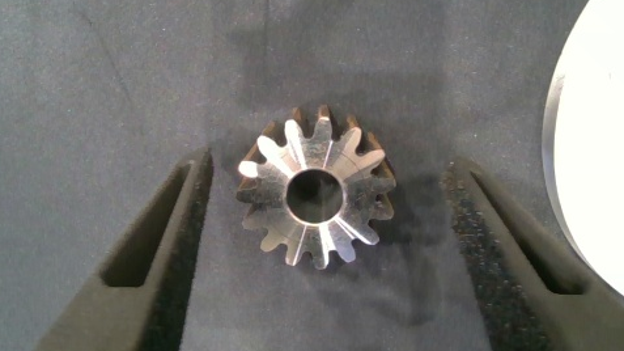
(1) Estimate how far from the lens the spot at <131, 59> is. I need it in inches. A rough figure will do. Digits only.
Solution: 5
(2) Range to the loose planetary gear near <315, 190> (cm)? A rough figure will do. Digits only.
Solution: 12
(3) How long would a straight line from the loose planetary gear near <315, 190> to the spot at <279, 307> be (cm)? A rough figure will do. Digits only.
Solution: 5
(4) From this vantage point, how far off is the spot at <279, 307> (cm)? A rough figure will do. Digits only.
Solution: 15
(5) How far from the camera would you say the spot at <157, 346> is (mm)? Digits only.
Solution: 70
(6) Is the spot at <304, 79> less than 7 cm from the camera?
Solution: no
